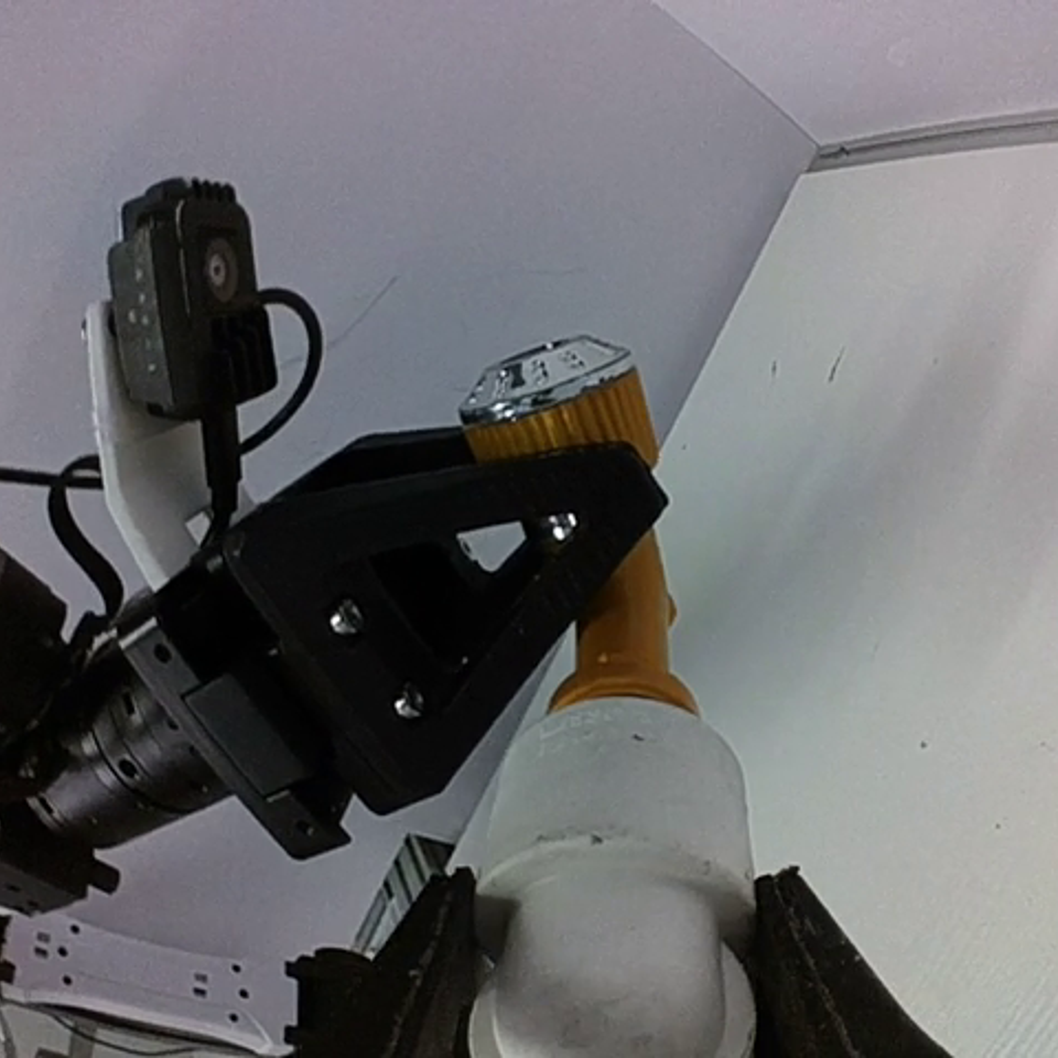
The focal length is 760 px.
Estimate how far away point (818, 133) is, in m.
0.614
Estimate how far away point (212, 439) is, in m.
0.162
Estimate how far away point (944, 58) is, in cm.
43.2
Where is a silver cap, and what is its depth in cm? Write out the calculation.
Location: (552, 373)
Edges: (461, 407), (623, 348)
Size in pixels = √((623 − 461)² + (407 − 348)²) = 172 px
Actual size ≈ 3.5 cm
Depth = focal length × actual size ÷ size in pixels = 760 × 3.5 ÷ 172 = 15.5 cm
